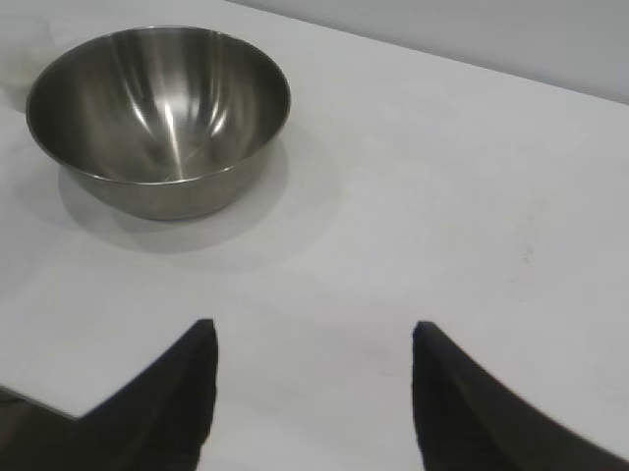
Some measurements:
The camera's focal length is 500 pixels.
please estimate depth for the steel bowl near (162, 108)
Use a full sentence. In camera coordinates, the steel bowl near (162, 108) has a depth of 53.2 cm.
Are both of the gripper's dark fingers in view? Yes, both are visible.
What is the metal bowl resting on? The metal bowl is resting on a white tabletop.
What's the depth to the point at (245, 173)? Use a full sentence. In this image, the depth of the point at (245, 173) is roughly 42.1 cm.
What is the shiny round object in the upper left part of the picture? It is an empty metal bowl.
